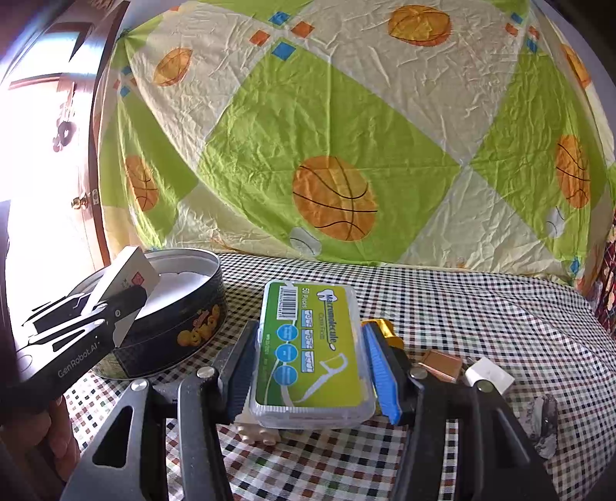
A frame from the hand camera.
Query: What's the depth to the point at [325, 101] in millimetres?
Result: That's 338 millimetres.
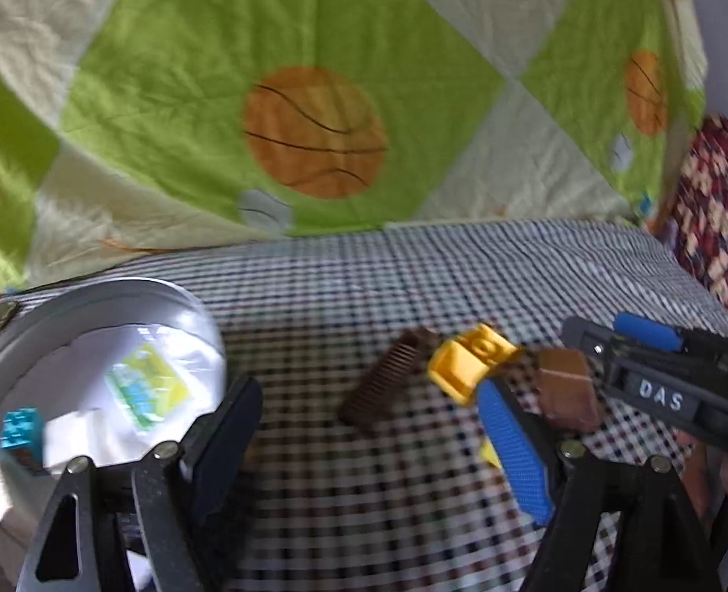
Query: What's the depth to the point at [335, 314] in millimetres?
Result: That's 297 millimetres.
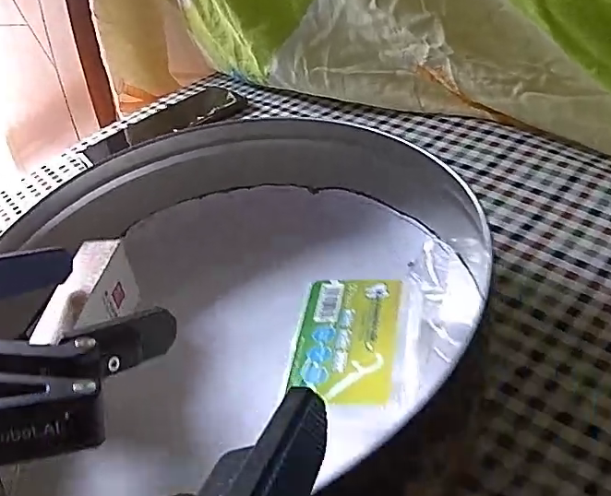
Query: What's the depth to the point at [277, 61] in millimetres?
Result: That's 487 millimetres.
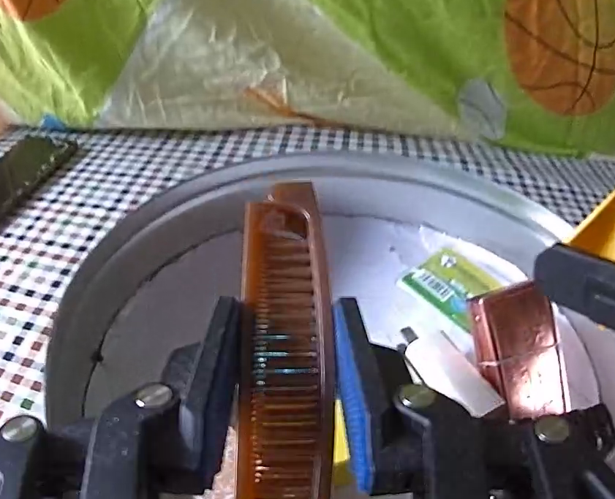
Query: What's the depth to the point at [198, 399] in millimetres?
Result: That's 81 millimetres.
